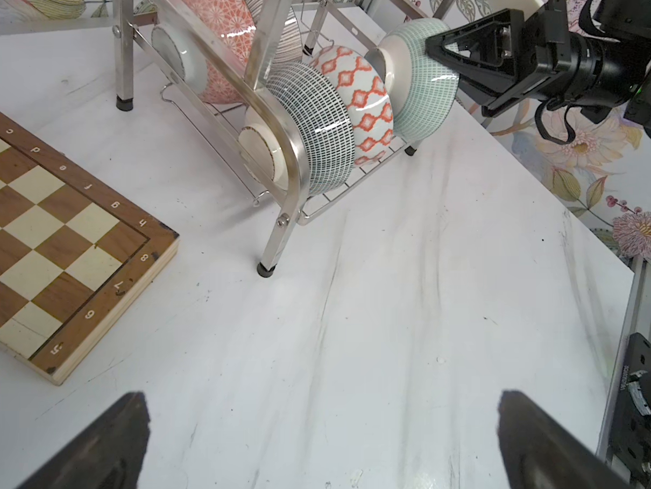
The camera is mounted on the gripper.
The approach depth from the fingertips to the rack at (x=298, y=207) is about 183 mm.
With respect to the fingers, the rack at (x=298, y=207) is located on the left.
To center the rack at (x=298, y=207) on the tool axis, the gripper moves 16 mm left and 34 mm down.
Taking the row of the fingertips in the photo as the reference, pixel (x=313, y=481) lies below it.
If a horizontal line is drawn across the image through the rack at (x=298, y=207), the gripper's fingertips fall below it.
